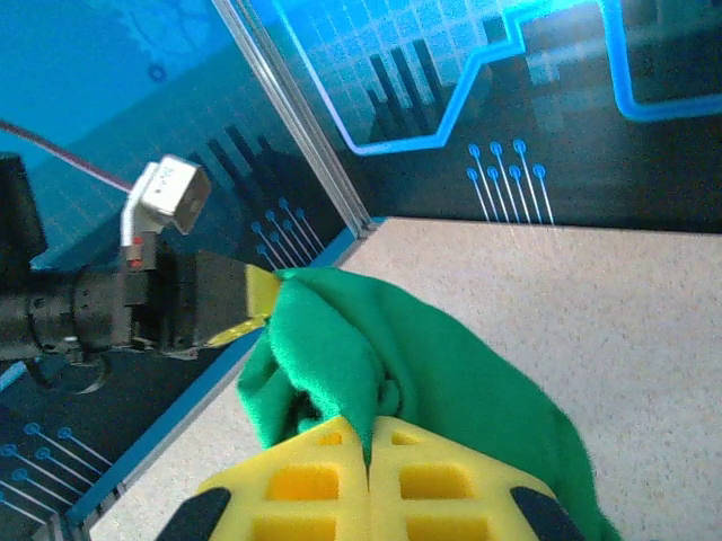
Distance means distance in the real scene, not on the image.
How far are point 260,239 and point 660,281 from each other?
63.5cm

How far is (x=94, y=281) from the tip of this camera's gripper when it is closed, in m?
0.24

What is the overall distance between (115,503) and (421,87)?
0.76m

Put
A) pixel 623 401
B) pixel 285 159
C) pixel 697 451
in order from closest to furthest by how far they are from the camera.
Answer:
pixel 697 451 < pixel 623 401 < pixel 285 159

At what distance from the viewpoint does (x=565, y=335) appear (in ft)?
1.59

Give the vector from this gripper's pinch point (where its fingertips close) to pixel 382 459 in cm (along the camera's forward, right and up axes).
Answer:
(-2.2, 0.2, 0.5)

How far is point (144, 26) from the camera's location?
664 mm

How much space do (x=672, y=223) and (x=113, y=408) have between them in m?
0.84

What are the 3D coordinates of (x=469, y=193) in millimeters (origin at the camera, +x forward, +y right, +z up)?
(715, 173, 133)

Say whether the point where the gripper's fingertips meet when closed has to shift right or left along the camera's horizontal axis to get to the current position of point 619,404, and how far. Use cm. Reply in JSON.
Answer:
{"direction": "right", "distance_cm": 23.4}

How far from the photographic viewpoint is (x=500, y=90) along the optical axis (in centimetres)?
55.9

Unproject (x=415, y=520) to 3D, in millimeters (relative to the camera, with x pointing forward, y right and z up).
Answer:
(58, 7, -32)

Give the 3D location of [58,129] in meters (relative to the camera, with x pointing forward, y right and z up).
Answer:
(0.611, -0.426, 0.204)

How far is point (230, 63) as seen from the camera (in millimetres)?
756

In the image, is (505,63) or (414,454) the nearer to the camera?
(414,454)

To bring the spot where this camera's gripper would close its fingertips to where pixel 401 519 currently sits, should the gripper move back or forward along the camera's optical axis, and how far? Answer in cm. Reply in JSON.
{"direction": "back", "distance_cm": 3.7}

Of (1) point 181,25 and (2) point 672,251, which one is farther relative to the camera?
(1) point 181,25

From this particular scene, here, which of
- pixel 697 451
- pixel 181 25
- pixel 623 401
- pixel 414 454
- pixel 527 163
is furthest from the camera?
pixel 181 25

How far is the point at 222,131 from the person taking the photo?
2.501 ft

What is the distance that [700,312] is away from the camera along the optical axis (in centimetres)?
43.1

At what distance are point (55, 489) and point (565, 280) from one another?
795mm

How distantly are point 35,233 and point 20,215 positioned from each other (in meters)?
0.01

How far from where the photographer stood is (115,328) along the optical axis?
238mm

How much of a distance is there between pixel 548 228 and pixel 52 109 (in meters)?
0.72

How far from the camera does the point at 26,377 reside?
621 millimetres

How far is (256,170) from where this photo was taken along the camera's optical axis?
81.3 centimetres

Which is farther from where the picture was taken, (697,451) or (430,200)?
(430,200)
